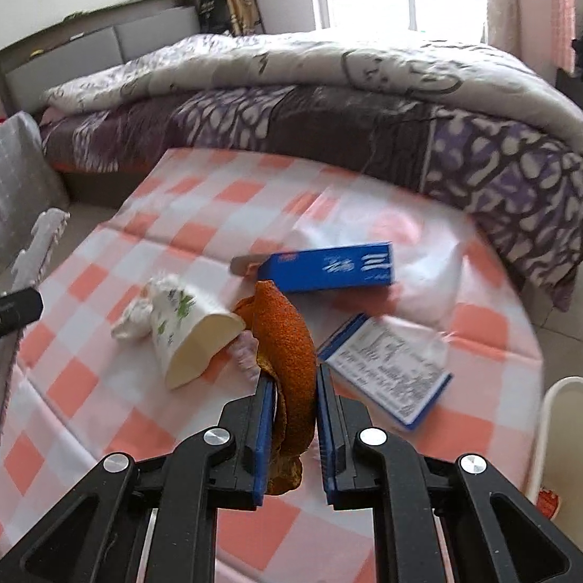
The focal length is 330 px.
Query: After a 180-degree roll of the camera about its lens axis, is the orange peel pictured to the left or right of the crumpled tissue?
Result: left
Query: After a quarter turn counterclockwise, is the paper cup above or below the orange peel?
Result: below
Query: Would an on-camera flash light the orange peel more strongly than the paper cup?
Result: yes
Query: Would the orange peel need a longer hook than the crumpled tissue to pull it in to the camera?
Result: no
